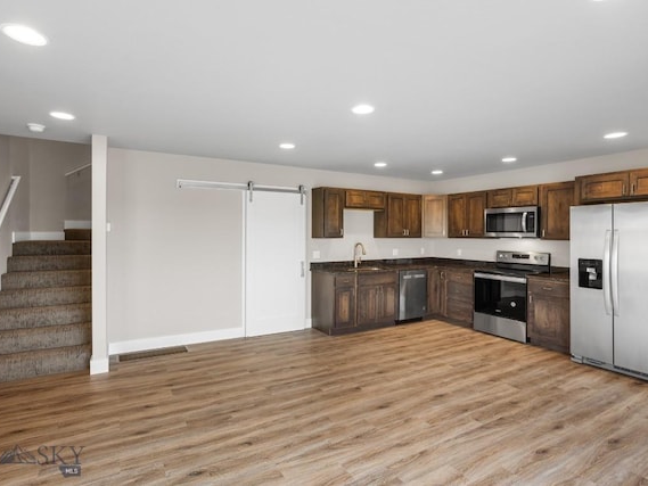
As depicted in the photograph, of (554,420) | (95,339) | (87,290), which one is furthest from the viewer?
(87,290)

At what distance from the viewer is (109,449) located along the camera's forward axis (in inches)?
96.7

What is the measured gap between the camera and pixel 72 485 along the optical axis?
6.84ft

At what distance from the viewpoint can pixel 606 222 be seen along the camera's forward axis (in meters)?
4.09

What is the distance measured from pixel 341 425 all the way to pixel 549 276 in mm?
3591

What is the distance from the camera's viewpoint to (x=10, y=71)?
223 centimetres

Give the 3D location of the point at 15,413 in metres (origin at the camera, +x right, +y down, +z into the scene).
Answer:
(-2.51, 1.39, 2.90)

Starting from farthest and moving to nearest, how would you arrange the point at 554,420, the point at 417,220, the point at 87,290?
the point at 417,220 > the point at 87,290 > the point at 554,420

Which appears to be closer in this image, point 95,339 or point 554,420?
point 554,420

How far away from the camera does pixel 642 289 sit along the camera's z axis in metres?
3.83

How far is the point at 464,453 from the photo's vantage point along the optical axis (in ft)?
8.22

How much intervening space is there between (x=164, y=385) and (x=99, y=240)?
1.66 m

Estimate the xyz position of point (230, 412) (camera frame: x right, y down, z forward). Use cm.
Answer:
(-78, 140, 301)

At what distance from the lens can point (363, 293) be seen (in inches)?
219

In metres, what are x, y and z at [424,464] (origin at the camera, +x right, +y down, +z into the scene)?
(0.64, 1.42, 2.37)

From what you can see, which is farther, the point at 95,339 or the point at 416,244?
the point at 416,244

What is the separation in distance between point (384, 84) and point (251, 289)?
11.7 ft

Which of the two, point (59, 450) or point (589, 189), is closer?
point (59, 450)

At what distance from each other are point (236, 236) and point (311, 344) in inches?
71.6

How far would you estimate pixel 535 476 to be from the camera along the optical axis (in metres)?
2.29

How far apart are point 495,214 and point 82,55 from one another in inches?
214

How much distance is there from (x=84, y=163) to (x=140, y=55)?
5058 mm

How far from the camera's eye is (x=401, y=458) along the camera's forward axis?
244cm
